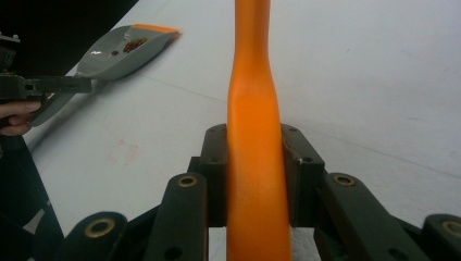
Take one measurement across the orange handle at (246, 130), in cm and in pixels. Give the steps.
True span ≈ 2.0 cm
Opposite edges: (228, 130), (281, 130)
Span in pixels = 281 − 228 = 53 px
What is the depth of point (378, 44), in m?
0.193
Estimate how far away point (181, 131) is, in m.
0.245
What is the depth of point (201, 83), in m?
0.273
